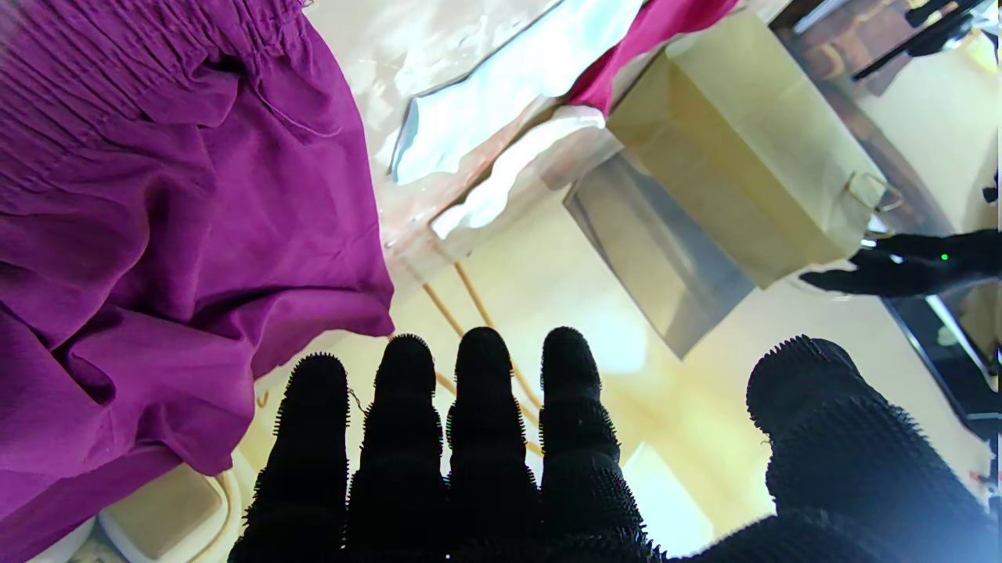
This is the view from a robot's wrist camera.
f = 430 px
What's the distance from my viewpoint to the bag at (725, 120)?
43.4cm
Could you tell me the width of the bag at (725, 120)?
27.8cm
